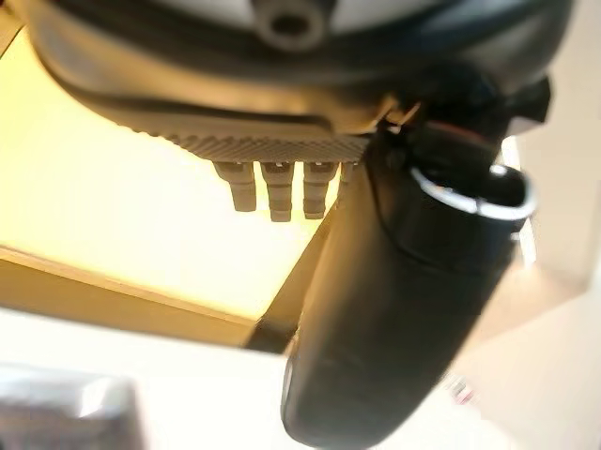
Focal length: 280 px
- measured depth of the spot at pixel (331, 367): 0.071m
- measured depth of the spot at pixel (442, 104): 0.050m
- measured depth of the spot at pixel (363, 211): 0.054m
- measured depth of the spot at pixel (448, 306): 0.054m
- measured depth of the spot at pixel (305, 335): 0.074m
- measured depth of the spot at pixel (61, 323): 0.307m
